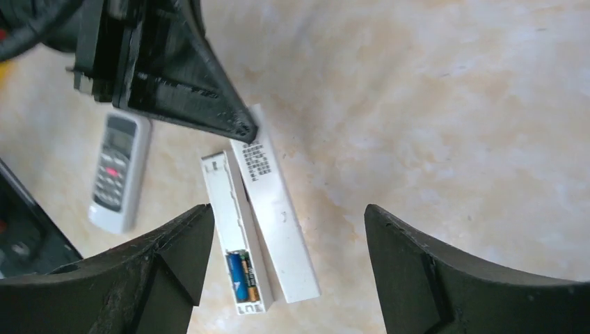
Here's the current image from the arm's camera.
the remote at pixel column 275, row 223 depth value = 22.0 centimeters
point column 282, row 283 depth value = 22.0 centimeters
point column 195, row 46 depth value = 17.8 centimeters
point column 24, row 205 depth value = 39.0 centimeters
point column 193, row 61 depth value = 18.4 centimeters
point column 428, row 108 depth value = 23.9 centimeters
